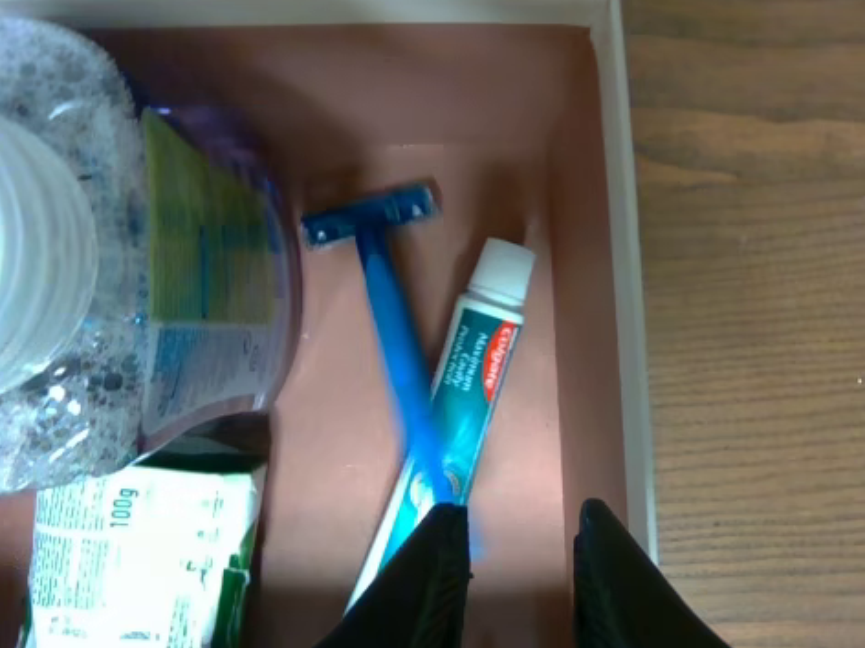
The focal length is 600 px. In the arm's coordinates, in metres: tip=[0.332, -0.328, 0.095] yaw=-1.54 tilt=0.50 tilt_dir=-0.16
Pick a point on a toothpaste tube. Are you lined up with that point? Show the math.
Toothpaste tube: at (479, 374)
Going straight down, the gripper lands at: (474, 443)
Offset right in the image ≈ 0.002 m
Offset up in the image ≈ 0.021 m
Image right, in the arm's axes = (cos(yaw), sin(yaw)) = (cos(-1.54), sin(-1.54)) = (0.031, -1.000)
Image up, in the arm's axes = (-sin(yaw), cos(yaw)) = (1.000, 0.031)
Move = offset right * image right + offset up * image up = 0.002 * (0.031, -1.000) + 0.021 * (1.000, 0.031) = (0.021, -0.001) m
Target = tip + move = (0.332, -0.328) + (0.021, -0.001) = (0.353, -0.329) m
Length of the move = sqrt(0.021^2 + (-0.001)^2) = 0.021 m
Lined up (within 0.02 m)? 0.021 >= 0.02, so no
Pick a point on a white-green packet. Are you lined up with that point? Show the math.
White-green packet: at (134, 551)
Going straight down, the gripper lands at: (474, 443)
Offset right in the image ≈ -0.092 m
Offset up in the image ≈ -0.027 m
Image right, in the arm's axes = (cos(yaw), sin(yaw)) = (cos(-1.54), sin(-1.54)) = (0.031, -1.000)
Image up, in the arm's axes = (-sin(yaw), cos(yaw)) = (1.000, 0.031)
Move = offset right * image right + offset up * image up = -0.092 * (0.031, -1.000) + (-0.027) * (1.000, 0.031) = (-0.030, 0.091) m
Target = tip + move = (0.332, -0.328) + (-0.030, 0.091) = (0.302, -0.237) m
Length of the move = sqrt((-0.030)^2 + 0.091^2) = 0.096 m
Lined up (within 0.02 m)? 0.096 >= 0.02, so no
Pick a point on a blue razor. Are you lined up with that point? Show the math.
Blue razor: at (389, 339)
Going straight down, the gripper lands at: (474, 443)
Offset right in the image ≈ -0.026 m
Offset up in the image ≈ 0.031 m
Image right, in the arm's axes = (cos(yaw), sin(yaw)) = (cos(-1.54), sin(-1.54)) = (0.031, -1.000)
Image up, in the arm's axes = (-sin(yaw), cos(yaw)) = (1.000, 0.031)
Move = offset right * image right + offset up * image up = -0.026 * (0.031, -1.000) + 0.031 * (1.000, 0.031) = (0.030, 0.027) m
Target = tip + move = (0.332, -0.328) + (0.030, 0.027) = (0.362, -0.301) m
Length of the move = sqrt(0.030^2 + 0.027^2) = 0.040 m
Lined up (within 0.02 m)? 0.040 >= 0.02, so no
